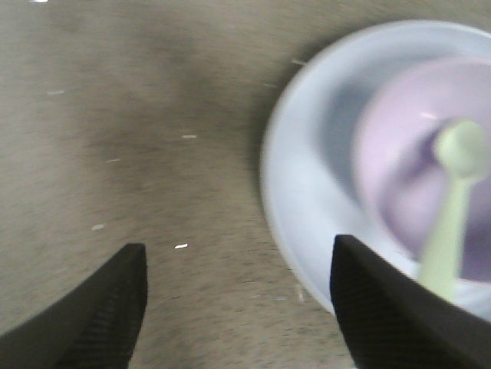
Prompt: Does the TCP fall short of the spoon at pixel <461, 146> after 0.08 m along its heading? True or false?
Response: true

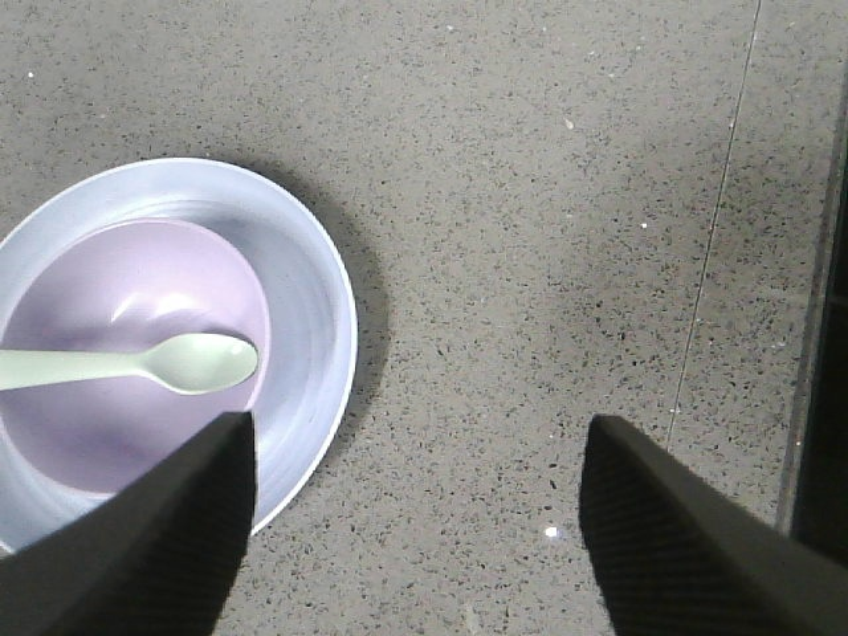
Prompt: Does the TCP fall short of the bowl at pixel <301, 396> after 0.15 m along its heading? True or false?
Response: true

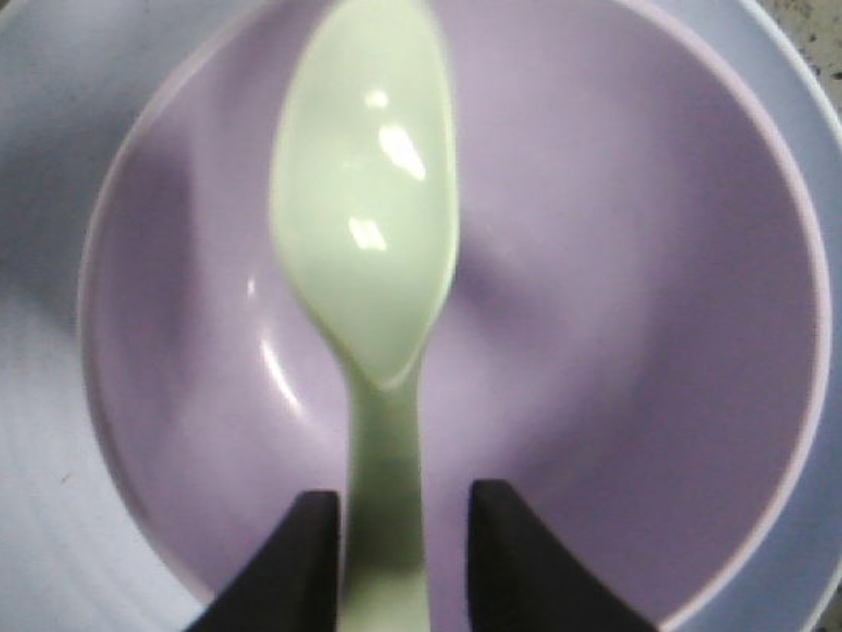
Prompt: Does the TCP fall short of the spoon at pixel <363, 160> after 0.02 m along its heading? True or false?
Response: true

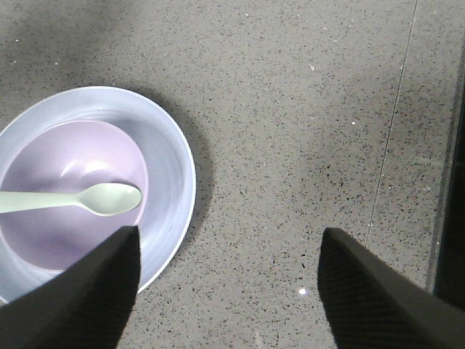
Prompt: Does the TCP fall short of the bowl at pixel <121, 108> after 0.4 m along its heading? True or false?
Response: false

